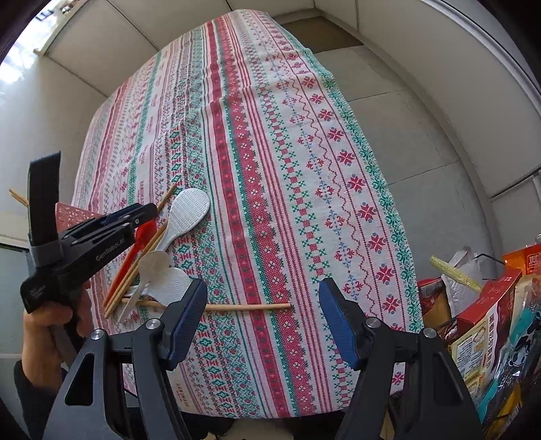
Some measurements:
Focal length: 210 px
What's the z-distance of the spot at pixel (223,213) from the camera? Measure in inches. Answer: 8.5 in
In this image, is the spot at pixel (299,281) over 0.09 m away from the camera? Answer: yes
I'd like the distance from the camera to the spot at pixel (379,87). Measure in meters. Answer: 0.503 m
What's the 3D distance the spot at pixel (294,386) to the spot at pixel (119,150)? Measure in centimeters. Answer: 47.3 cm
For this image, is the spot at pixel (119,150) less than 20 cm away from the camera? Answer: no
